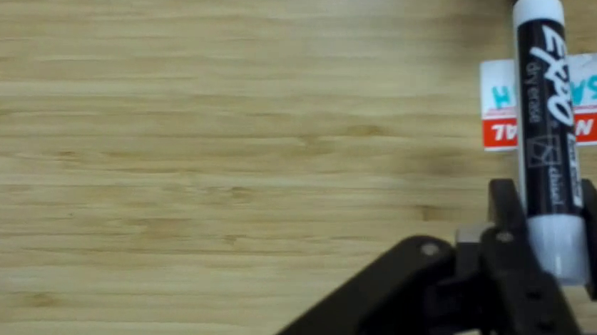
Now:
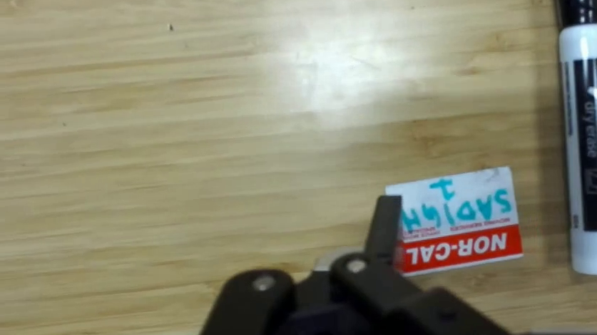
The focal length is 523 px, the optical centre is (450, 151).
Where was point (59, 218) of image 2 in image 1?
[164, 61]
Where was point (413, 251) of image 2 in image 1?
[498, 128]
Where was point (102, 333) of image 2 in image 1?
[205, 172]
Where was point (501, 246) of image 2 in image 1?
[585, 131]
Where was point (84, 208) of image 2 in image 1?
[187, 54]
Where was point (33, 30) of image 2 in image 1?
out of view
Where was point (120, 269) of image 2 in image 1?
[222, 116]
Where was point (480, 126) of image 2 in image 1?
[585, 8]
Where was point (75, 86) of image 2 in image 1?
out of view
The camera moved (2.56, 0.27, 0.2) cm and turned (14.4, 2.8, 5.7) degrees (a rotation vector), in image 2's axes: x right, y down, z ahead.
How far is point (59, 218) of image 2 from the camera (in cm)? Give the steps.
In image 1: (164, 61)
Lens distortion: small
With the camera's turn undone = (164, 61) rotated by (-14.4, -2.8, -5.7) degrees = (130, 223)
Shift in x = 130 − 59 = 71 px
Pixels from centre = 130 − 450 = -320 px
Depth = (focal length × move right − pixels from centre × move ahead) / shift = (523 × 2.56 − (-320) × 0.2) / 71 = (1338.88 − (-64)) / 71 = 1402.88 / 71 = 19.8 cm
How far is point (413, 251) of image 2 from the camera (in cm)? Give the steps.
In image 1: (498, 128)
Lens distortion: small
With the camera's turn undone = (498, 128) rotated by (-14.4, -2.8, -5.7) degrees = (477, 257)
Shift in x = 477 − 413 = 64 px
Pixels from centre = 477 − 450 = 27 px
Depth = (focal length × move right − pixels from centre × move ahead) / shift = (523 × 2.56 − 27 × 0.2) / 64 = (1338.88 − 5.4) / 64 = 1333.48 / 64 = 20.8 cm
